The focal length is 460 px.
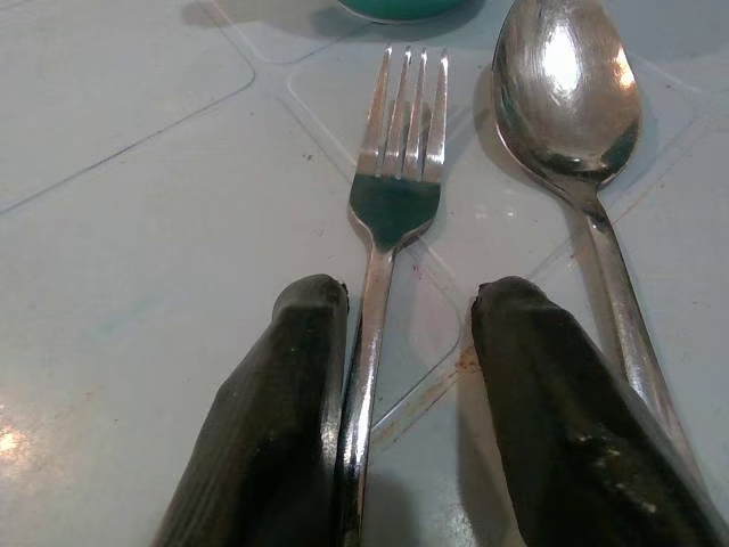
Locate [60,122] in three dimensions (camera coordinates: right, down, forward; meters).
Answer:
(-0.088, -0.041, 0.135)

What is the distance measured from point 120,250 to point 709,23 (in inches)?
8.16

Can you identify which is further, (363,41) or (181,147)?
(363,41)

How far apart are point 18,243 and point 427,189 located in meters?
0.102

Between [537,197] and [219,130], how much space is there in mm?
91

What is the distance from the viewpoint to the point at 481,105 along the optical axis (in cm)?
13.7

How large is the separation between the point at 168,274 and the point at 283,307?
0.035 meters

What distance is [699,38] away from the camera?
158mm

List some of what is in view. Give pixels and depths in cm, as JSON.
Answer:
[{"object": "spoon", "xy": [566, 79], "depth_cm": 11.9}, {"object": "fork", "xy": [393, 171], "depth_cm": 11.8}]

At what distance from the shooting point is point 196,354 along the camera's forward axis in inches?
3.82

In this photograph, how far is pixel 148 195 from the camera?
0.120 m

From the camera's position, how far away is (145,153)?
5.05 inches

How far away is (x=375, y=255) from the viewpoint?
0.106 metres

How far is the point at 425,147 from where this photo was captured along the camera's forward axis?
12.4 centimetres

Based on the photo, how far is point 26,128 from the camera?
0.133 m

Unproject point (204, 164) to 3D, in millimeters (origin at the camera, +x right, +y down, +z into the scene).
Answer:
(-43, -27, 126)

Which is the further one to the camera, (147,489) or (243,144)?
(243,144)

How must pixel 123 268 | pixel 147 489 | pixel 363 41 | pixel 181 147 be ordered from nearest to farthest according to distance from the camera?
pixel 147 489 → pixel 123 268 → pixel 181 147 → pixel 363 41
